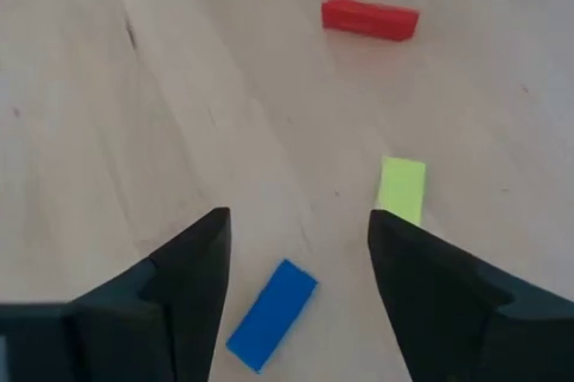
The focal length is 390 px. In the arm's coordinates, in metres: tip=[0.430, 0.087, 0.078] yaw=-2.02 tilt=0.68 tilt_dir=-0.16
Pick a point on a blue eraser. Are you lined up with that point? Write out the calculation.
Blue eraser: at (273, 313)
Spot straight below the gripper: (324, 252)
Offset right in the picture ≈ -0.025 m
Offset up in the picture ≈ -0.029 m
Picture right, in the arm's axes = (cos(yaw), sin(yaw)) = (cos(-2.02), sin(-2.02)) = (-0.434, -0.901)
Picture up, in the arm's axes = (-sin(yaw), cos(yaw)) = (0.901, -0.434)
Move = offset right × picture right + offset up × picture up = -0.025 × (-0.434, -0.901) + (-0.029) × (0.901, -0.434) = (-0.015, 0.035) m
Goal = tip + move = (0.430, 0.087) + (-0.015, 0.035) = (0.415, 0.122) m
Distance to move = √((-0.015)² + 0.035²) = 0.038 m
Lined up (within 0.02 m)? 0.038 ≥ 0.02, so no
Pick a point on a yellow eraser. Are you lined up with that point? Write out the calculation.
Yellow eraser: at (403, 188)
Spot straight below the gripper: (324, 252)
Offset right in the picture ≈ 0.040 m
Offset up in the picture ≈ 0.029 m
Picture right, in the arm's axes = (cos(yaw), sin(yaw)) = (cos(-2.02), sin(-2.02)) = (-0.434, -0.901)
Picture up, in the arm's axes = (-sin(yaw), cos(yaw)) = (0.901, -0.434)
Move = offset right × picture right + offset up × picture up = 0.040 × (-0.434, -0.901) + 0.029 × (0.901, -0.434) = (0.009, -0.049) m
Goal = tip + move = (0.430, 0.087) + (0.009, -0.049) = (0.439, 0.038) m
Distance to move = √(0.009² + (-0.049)²) = 0.050 m
Lined up (within 0.02 m)? 0.050 ≥ 0.02, so no
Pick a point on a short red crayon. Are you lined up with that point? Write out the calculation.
Short red crayon: at (369, 18)
Spot straight below the gripper: (324, 252)
Offset right in the picture ≈ 0.031 m
Offset up in the picture ≈ 0.120 m
Picture right, in the arm's axes = (cos(yaw), sin(yaw)) = (cos(-2.02), sin(-2.02)) = (-0.434, -0.901)
Picture up, in the arm's axes = (-sin(yaw), cos(yaw)) = (0.901, -0.434)
Move = offset right × picture right + offset up × picture up = 0.031 × (-0.434, -0.901) + 0.120 × (0.901, -0.434) = (0.095, -0.080) m
Goal = tip + move = (0.430, 0.087) + (0.095, -0.080) = (0.525, 0.007) m
Distance to move = √(0.095² + (-0.080)²) = 0.124 m
Lined up (within 0.02 m)? 0.124 ≥ 0.02, so no
